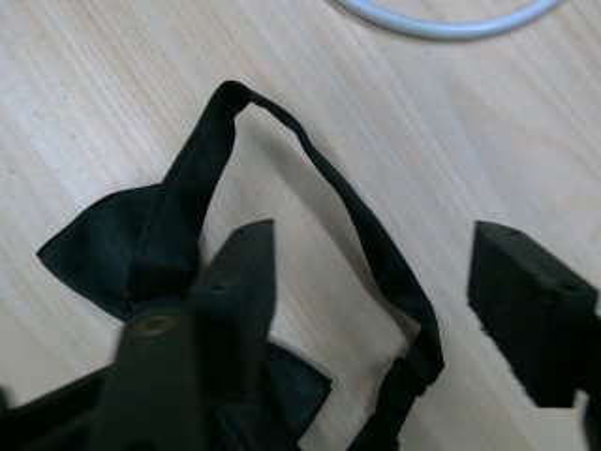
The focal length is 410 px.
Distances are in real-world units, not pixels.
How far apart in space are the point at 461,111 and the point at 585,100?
49mm

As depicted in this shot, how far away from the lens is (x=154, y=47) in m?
0.150

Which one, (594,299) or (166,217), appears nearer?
(594,299)

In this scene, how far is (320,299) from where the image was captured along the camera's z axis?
14.4 centimetres

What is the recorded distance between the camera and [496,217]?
5.67 inches

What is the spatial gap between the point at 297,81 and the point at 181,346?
0.112 m

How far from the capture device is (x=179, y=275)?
130 millimetres

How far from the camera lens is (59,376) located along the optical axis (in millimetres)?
145

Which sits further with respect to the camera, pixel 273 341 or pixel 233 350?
pixel 273 341

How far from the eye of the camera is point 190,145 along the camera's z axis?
139mm

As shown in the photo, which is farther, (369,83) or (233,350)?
(369,83)

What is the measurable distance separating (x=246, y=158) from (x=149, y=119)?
3.7cm

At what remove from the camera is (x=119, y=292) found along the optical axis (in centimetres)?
14.0

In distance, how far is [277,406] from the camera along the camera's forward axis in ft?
0.437

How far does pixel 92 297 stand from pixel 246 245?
0.079m

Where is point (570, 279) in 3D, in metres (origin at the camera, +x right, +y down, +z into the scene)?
(0.048, 0.010, 0.068)

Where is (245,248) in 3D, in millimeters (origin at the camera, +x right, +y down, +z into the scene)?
(-11, 5, 87)

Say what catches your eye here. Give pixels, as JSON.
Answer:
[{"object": "bow tie", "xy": [126, 248]}]
